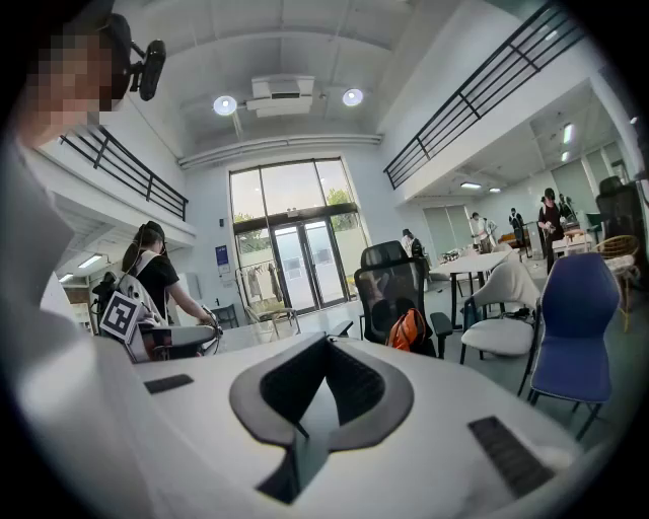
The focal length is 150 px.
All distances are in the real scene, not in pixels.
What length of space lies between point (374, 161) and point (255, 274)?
503.0 cm

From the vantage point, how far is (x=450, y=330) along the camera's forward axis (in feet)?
1.756

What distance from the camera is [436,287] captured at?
3098 millimetres

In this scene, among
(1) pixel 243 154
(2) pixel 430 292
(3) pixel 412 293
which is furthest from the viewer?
(1) pixel 243 154

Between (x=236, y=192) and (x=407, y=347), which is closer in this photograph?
(x=407, y=347)

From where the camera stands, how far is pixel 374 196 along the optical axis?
14.215 feet

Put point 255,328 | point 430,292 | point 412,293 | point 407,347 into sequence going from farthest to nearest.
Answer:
point 430,292, point 255,328, point 412,293, point 407,347

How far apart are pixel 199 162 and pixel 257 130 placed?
76.68 inches

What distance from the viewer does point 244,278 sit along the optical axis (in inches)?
138.56

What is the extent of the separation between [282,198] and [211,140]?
9.784ft

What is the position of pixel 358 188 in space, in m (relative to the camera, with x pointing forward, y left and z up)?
(4.277, -0.992, 2.036)

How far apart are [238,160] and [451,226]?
770.7cm

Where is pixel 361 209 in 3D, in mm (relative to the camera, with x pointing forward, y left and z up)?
(4199, -1038, 1344)

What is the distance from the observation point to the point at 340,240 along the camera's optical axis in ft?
14.199

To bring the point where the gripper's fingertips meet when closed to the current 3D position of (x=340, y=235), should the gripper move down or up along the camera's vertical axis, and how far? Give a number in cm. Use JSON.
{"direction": "up", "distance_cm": 64.8}

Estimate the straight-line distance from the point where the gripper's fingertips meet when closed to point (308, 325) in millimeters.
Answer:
3233

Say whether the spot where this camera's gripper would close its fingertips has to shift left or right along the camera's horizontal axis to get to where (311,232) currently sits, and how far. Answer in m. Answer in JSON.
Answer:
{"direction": "left", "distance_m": 0.360}

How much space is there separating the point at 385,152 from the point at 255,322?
6247mm

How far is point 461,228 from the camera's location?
195.64 inches

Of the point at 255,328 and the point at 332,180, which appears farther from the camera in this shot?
the point at 332,180

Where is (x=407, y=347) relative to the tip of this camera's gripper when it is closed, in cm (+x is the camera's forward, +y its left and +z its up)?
(59.2, -45.1, -43.9)

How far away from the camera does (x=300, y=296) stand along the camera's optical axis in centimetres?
391.2

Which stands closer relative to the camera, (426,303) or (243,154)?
(426,303)

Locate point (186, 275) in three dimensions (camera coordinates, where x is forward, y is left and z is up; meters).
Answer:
(2.822, 3.232, -0.440)

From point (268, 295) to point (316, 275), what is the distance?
1.365 m

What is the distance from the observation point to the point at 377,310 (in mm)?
1071

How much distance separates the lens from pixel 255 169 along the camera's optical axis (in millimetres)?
4061
